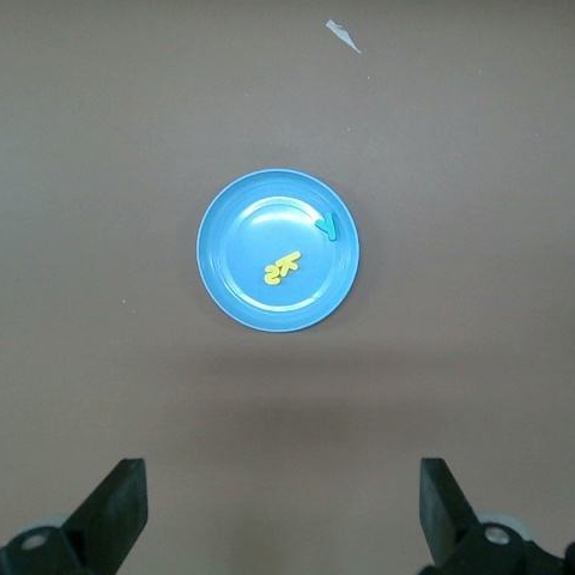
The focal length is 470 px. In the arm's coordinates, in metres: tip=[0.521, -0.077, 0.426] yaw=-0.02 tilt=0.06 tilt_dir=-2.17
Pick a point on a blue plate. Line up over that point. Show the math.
Blue plate: pixel (277, 252)
Where the gripper would land: (317, 295)
Gap right in the picture ≈ -0.049 m
Gap up in the picture ≈ 0.056 m
Picture right, in the arm's axes = (cos(yaw), sin(yaw)) = (cos(-0.02), sin(-0.02)) = (1.000, -0.020)
Picture up, in the arm's axes = (-sin(yaw), cos(yaw)) = (0.020, 1.000)
Move = gap right * picture right + gap up * picture up = -0.049 * (1.000, -0.020) + 0.056 * (0.020, 1.000) = (-0.048, 0.057) m
Goal = tip + move = (0.521, -0.077) + (-0.048, 0.057) = (0.473, -0.020) m
Distance to move = sqrt((-0.048)^2 + 0.057^2) = 0.075 m
Lined up already (within 0.02 m)? 0.075 >= 0.02, so no
